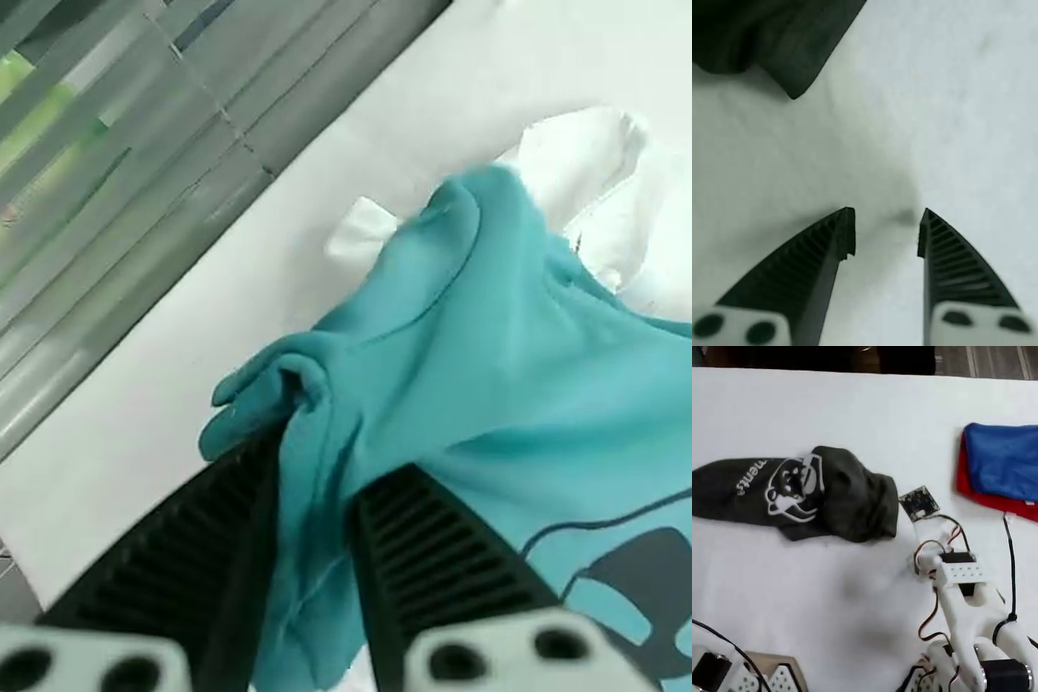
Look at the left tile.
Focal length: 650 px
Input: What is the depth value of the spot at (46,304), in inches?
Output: Roughly 14.9in from the viewpoint.
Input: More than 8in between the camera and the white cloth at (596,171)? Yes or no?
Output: Yes.
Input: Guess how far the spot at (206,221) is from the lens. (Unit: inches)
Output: 15.1in from the camera.
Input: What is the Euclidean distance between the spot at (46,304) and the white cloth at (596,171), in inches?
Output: Roughly 11.9in.
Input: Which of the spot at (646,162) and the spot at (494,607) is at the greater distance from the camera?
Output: The spot at (646,162).
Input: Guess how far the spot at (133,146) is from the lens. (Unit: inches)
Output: Somewhere near 13.9in.
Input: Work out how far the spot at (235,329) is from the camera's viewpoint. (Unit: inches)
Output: Estimated at 13.1in.
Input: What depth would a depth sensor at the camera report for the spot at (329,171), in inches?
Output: Maybe 13.4in.
